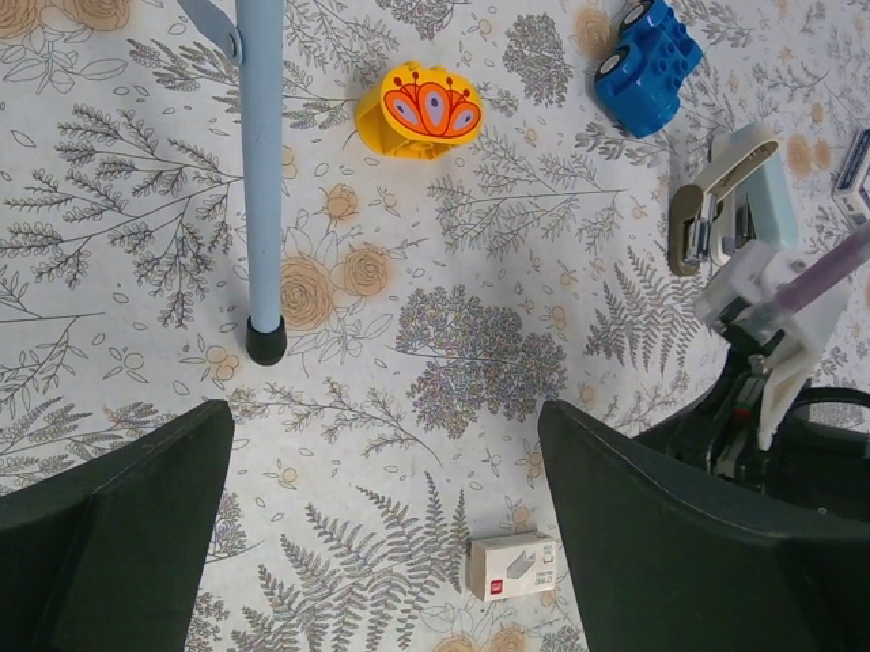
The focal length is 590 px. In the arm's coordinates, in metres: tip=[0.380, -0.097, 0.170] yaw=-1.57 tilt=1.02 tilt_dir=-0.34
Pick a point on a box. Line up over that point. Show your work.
Box: at (511, 560)
Where the gripper would land: (238, 385)
Gap right in the picture ≈ 0.159 m
Gap up in the picture ≈ -0.106 m
Picture right, in the arm's axes = (cos(yaw), sin(yaw)) = (cos(-1.57), sin(-1.57)) = (0.001, -1.000)
Picture up, in the arm's axes = (-sin(yaw), cos(yaw)) = (1.000, 0.001)
Move = gap right * picture right + gap up * picture up = 0.159 * (0.001, -1.000) + (-0.106) * (1.000, 0.001) = (-0.106, -0.159) m
Goal = tip + move = (0.380, -0.097) + (-0.106, -0.159) = (0.274, -0.256) m
Length of the move = sqrt((-0.106)^2 + (-0.159)^2) = 0.191 m
Lined up before moving (within 0.02 m)? 0.191 >= 0.02, so no
